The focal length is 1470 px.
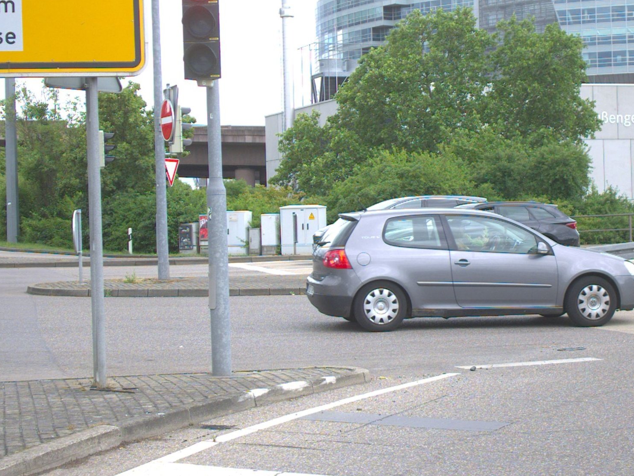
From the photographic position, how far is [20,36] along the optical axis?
1098 centimetres

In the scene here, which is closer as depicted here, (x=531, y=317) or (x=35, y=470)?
(x=35, y=470)

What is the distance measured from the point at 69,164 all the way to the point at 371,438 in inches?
2182

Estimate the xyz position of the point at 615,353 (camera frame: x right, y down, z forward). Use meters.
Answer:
(3.07, 1.18, 15.11)

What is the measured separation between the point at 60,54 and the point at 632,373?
19.3ft

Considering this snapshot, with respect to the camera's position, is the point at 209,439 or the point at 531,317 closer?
the point at 209,439

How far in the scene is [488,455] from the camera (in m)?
8.75

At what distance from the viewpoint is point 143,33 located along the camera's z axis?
11.2 metres

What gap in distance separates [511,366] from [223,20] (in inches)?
182

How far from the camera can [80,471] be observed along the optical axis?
821cm

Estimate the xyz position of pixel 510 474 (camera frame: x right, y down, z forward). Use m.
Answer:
(1.08, 1.31, 8.24)

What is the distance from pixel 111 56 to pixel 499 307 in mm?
7641

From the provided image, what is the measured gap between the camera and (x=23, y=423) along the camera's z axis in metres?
9.37

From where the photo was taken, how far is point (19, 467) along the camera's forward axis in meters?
7.79

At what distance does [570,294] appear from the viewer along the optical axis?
17.5 meters

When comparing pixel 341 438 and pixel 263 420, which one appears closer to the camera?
pixel 341 438

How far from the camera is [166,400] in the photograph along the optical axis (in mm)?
10674

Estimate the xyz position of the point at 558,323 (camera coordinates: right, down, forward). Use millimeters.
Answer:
(2863, 1008, 17482)

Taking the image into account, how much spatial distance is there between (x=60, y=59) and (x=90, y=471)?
3933 mm

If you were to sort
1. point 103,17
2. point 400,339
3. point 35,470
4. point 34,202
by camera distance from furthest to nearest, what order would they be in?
point 34,202, point 400,339, point 103,17, point 35,470

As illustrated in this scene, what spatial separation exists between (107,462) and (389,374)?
5.41 metres

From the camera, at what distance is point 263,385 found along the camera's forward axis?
458 inches

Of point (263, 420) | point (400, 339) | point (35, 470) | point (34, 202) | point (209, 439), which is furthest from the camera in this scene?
point (34, 202)
